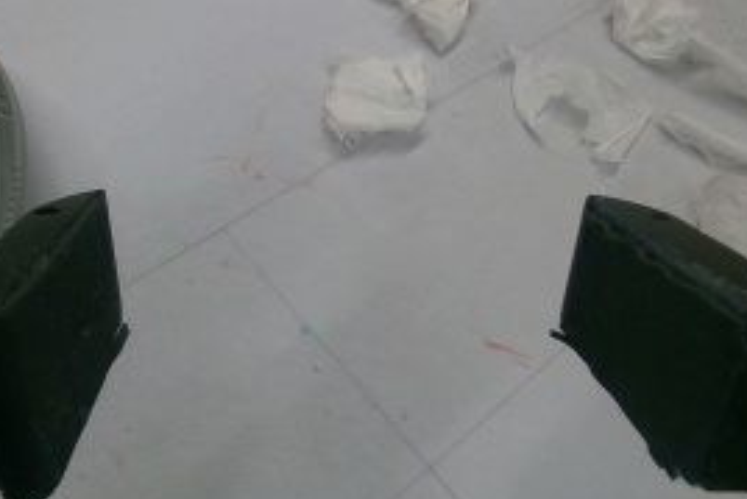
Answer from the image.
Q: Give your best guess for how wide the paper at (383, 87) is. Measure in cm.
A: 3.8
